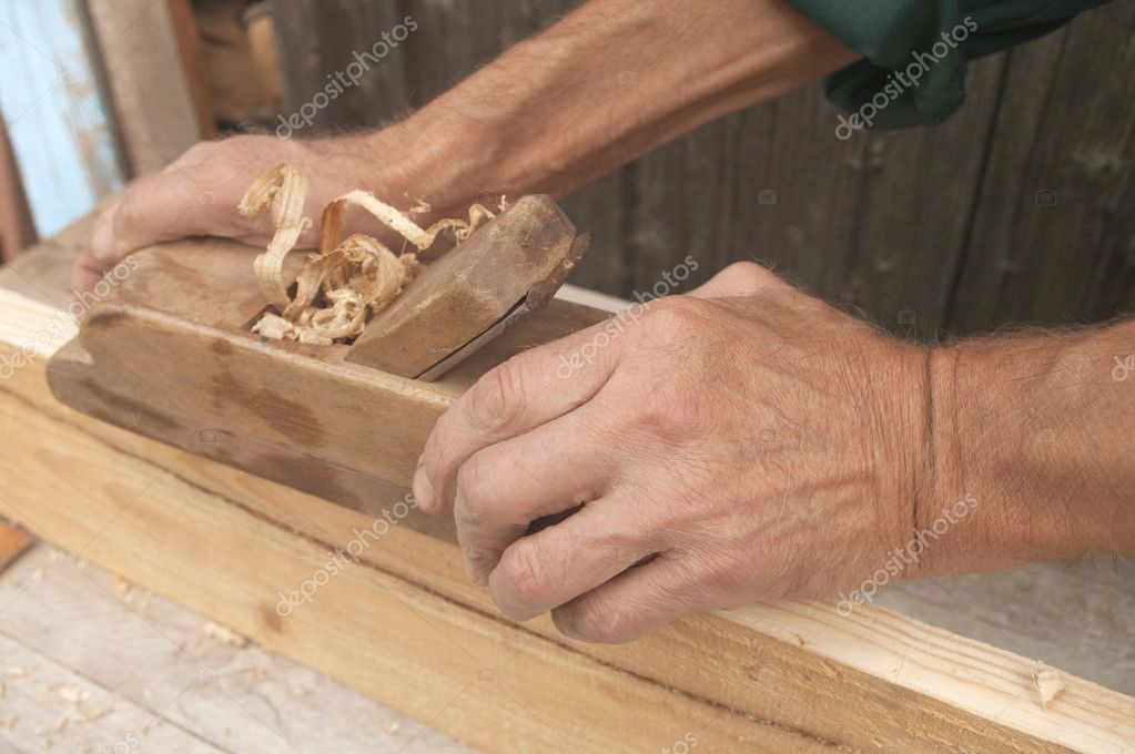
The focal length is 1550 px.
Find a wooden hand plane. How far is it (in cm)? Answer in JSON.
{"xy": [315, 391], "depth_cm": 52.1}
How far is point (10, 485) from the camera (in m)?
0.70
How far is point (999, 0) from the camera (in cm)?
61.6
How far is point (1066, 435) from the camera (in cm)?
46.2
